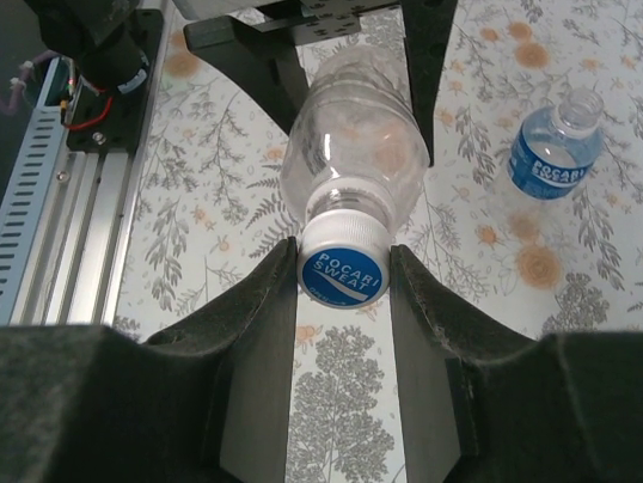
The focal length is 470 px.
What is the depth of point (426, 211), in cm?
45.6
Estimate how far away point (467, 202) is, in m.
0.461
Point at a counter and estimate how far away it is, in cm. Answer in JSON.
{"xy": [636, 29], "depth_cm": 57.5}
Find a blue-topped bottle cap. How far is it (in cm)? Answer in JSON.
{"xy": [343, 269], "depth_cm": 11.9}
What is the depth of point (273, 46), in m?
0.218
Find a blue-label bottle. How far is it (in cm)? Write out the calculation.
Pixel: (552, 159)
Endpoints: (525, 193), (591, 91)
Apparent size = sqrt((591 - 525)^2 + (193 - 91)^2) = 121 px
Actual size: about 9.3 cm
Distance = focal length * actual size / apparent size = 470 * 9.3 / 121 = 36.1 cm
